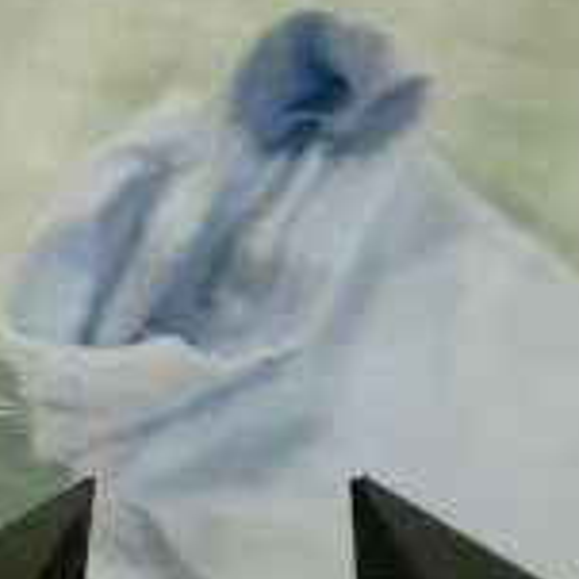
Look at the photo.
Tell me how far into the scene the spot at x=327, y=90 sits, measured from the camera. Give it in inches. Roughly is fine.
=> 13 inches from the camera.
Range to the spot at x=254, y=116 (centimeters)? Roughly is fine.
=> Around 32 centimeters.
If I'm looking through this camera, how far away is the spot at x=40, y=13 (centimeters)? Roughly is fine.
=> Its depth is about 37 centimeters.
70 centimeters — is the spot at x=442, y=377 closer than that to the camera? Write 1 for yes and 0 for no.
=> 1
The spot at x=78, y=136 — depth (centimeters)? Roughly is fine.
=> The spot at x=78, y=136 sits about 36 centimeters away.
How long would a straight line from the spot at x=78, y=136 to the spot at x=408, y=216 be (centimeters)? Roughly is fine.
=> Estimated: 14 centimeters.
